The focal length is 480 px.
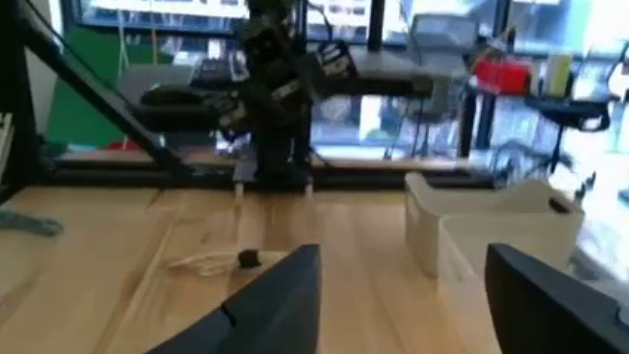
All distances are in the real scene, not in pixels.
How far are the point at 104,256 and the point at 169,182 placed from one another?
0.219 meters

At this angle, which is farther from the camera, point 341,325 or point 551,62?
point 551,62

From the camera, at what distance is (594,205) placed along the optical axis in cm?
305.2

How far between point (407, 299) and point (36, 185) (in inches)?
22.67

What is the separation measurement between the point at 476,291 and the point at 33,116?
2.124 feet

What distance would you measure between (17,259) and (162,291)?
175mm

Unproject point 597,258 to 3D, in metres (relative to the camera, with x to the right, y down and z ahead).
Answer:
(0.312, 0.090, 0.499)

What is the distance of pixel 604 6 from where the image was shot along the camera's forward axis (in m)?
3.516

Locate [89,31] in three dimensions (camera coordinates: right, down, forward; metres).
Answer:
(-1.471, -0.959, 3.335)

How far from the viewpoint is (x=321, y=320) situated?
1.492ft

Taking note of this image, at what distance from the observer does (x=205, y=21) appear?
11.384ft

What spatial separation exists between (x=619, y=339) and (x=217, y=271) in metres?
0.505

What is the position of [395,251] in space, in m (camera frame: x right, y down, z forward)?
(0.102, 0.092, 0.591)

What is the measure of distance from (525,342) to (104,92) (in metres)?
0.749

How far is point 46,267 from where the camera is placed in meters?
0.534

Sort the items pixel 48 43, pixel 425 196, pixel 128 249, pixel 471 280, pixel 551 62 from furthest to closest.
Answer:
pixel 551 62 > pixel 48 43 > pixel 425 196 > pixel 128 249 > pixel 471 280

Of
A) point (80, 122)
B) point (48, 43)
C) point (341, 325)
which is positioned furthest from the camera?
point (80, 122)

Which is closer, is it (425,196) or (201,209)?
(425,196)

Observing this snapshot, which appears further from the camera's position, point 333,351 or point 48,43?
point 48,43

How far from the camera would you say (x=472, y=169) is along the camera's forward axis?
838 millimetres

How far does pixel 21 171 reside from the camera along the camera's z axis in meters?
0.736

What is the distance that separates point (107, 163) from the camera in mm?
797

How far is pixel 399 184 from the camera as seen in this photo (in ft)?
2.571
